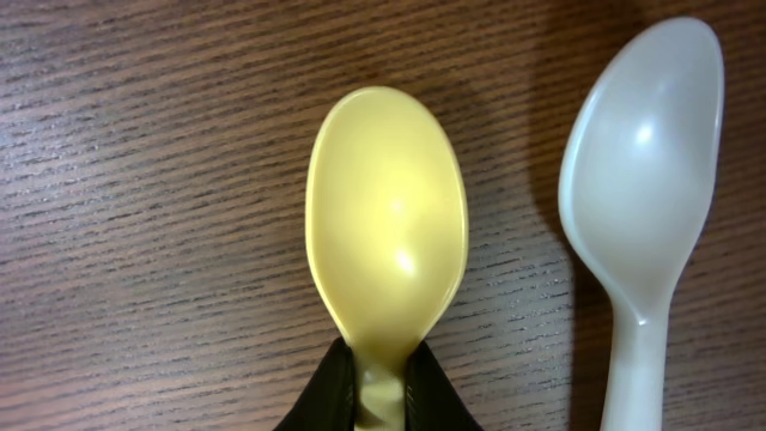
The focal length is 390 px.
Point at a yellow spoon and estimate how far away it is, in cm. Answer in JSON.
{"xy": [387, 214], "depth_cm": 7.9}
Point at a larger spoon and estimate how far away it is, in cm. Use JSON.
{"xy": [637, 181], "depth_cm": 7.8}
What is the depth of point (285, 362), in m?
0.097
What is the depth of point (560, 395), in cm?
10.6
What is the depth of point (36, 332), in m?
0.091
